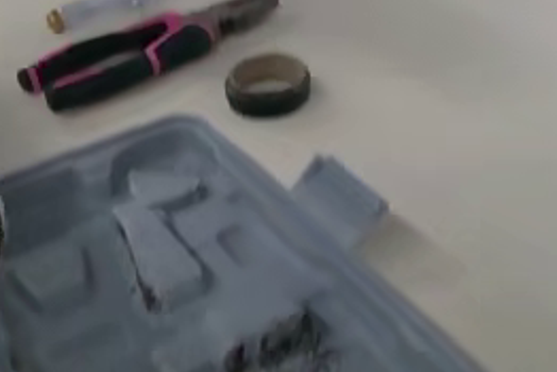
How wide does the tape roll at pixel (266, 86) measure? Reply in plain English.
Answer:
Side to side, the width of the tape roll at pixel (266, 86) is about 1.5 inches.
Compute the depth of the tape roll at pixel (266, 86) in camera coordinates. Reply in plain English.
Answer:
The range from the camera to the tape roll at pixel (266, 86) is 15.7 inches.
